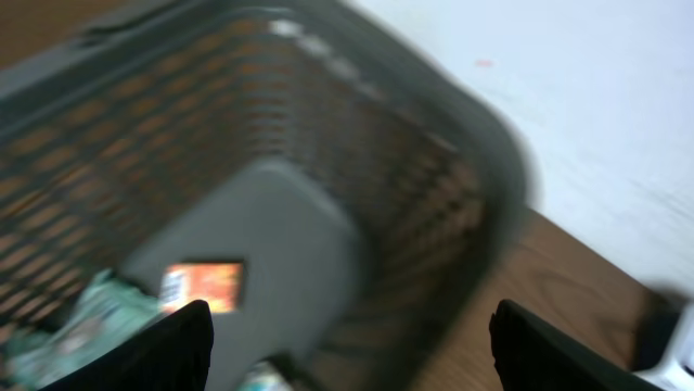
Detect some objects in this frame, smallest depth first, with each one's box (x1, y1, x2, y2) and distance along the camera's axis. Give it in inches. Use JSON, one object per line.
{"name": "green plastic bag", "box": [8, 270, 159, 390], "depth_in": 13.7}
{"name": "orange and white box", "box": [159, 263, 243, 314], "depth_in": 15.5}
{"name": "gray plastic basket", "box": [0, 0, 526, 390], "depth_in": 16.6}

